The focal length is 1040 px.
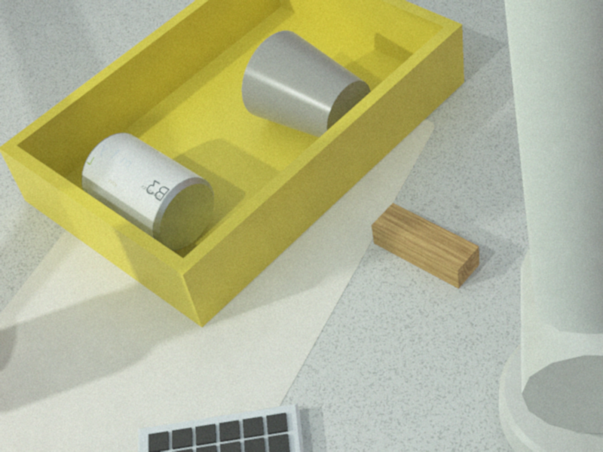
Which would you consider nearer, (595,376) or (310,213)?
(595,376)

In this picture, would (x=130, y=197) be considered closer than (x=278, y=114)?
Yes

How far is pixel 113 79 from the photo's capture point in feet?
3.430

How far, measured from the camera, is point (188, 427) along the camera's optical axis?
831mm

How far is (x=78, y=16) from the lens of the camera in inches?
48.82

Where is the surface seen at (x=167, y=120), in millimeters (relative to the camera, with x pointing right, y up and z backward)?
(-140, 111, -1091)

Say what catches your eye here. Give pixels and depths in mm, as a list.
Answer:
- cup (298, 85): 981 mm
- can (148, 190): 927 mm
- block (426, 245): 904 mm

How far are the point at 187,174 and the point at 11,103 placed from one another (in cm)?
31.7

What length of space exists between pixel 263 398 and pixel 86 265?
0.235 meters

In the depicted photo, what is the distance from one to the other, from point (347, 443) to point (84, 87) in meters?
0.450

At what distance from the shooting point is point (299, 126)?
100.2cm

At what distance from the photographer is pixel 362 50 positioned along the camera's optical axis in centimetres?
112.0

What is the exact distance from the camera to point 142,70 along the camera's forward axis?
107.0cm

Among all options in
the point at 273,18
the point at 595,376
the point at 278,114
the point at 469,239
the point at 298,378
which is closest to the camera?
the point at 595,376

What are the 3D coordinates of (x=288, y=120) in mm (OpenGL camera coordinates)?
(-13, 101, -1004)

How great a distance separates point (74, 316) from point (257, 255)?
17.5cm

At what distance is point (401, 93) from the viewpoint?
985mm

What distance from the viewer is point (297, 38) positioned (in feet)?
3.344
